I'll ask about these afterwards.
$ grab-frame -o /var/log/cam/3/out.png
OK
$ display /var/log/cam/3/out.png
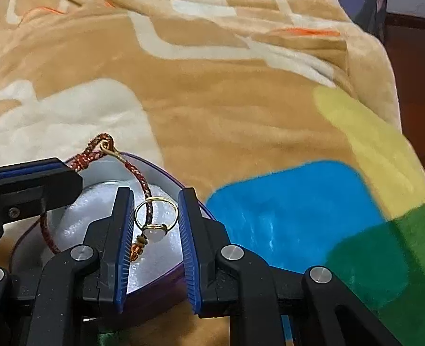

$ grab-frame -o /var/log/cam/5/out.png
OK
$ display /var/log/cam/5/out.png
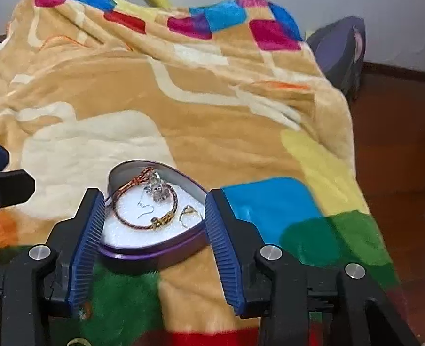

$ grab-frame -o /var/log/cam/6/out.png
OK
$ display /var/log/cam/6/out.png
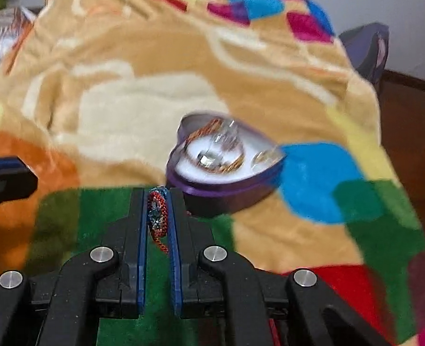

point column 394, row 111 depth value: 53.1 in
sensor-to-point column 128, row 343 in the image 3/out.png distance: 4.7 in
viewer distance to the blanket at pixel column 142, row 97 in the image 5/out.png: 13.3 in
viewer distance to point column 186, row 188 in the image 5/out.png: 9.8 in
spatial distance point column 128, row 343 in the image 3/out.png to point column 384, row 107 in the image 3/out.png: 15.0 in
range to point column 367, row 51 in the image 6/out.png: 45.0 in
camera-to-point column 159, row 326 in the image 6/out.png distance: 6.5 in
